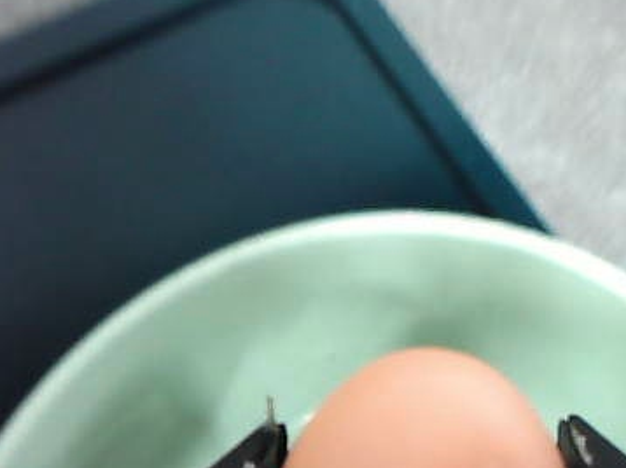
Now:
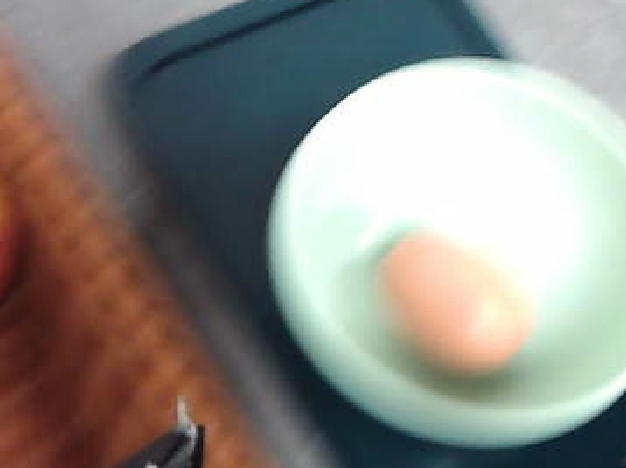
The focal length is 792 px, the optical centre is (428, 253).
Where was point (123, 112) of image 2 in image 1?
out of view
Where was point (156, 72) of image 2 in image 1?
out of view
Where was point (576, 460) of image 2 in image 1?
out of view
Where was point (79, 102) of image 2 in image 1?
out of view
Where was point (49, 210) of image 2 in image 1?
out of view
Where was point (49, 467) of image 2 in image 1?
out of view
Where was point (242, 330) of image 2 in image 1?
out of view
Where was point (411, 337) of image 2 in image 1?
out of view
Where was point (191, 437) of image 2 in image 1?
on the gripper
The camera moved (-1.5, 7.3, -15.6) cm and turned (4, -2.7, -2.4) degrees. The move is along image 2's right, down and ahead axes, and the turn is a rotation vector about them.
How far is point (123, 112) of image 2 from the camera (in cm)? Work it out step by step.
Match in image 1: out of view, so can't triangulate
Estimated depth: about 32.4 cm
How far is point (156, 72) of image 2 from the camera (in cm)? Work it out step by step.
Match in image 1: out of view, so can't triangulate
Estimated depth: about 33.2 cm
